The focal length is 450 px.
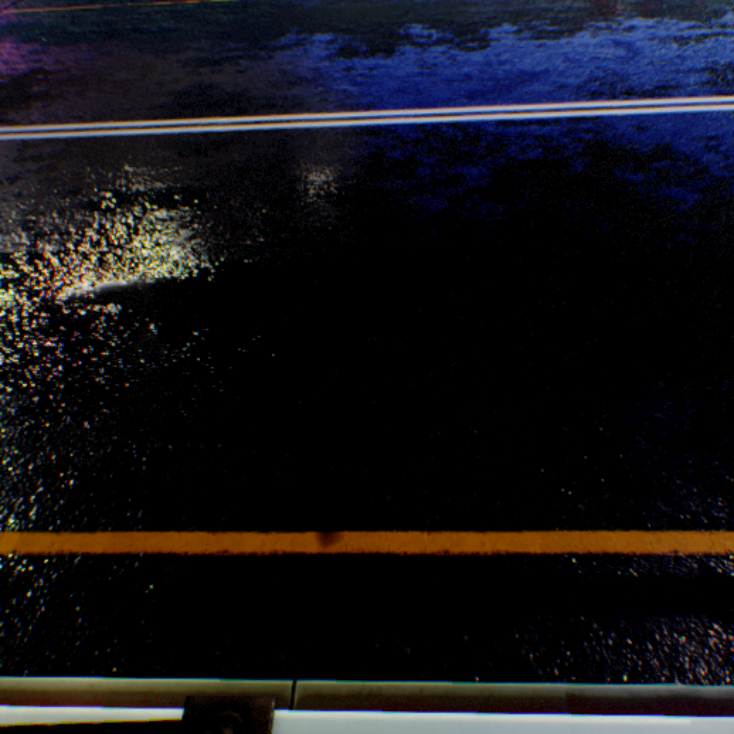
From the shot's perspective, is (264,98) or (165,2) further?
(165,2)

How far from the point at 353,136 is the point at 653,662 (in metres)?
6.27

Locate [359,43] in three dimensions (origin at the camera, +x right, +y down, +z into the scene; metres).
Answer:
(-0.11, -5.99, 8.21)

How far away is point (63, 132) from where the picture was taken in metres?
6.84

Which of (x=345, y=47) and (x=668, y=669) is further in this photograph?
(x=345, y=47)

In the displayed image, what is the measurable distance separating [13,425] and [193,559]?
1.99 m

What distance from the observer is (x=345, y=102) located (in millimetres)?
6769

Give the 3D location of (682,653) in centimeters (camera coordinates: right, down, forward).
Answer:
(172, 156, 242)

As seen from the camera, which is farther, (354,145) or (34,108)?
(34,108)

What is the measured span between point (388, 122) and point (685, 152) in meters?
3.82

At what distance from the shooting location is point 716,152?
5225mm

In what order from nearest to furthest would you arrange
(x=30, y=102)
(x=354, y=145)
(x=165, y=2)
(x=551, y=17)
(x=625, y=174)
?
1. (x=625, y=174)
2. (x=354, y=145)
3. (x=30, y=102)
4. (x=551, y=17)
5. (x=165, y=2)

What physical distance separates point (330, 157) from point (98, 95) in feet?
15.2

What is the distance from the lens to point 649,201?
187 inches

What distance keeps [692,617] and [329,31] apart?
409 inches

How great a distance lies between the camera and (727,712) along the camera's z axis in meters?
2.21

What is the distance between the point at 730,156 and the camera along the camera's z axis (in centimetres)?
515

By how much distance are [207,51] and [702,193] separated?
28.2ft

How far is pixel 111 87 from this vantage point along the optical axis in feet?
25.4

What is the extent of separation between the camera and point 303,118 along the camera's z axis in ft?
21.5

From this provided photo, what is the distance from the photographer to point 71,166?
6.20m

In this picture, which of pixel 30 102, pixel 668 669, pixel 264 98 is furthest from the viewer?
pixel 30 102

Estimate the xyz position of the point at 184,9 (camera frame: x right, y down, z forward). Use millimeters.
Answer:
(-4042, -8049, 10181)
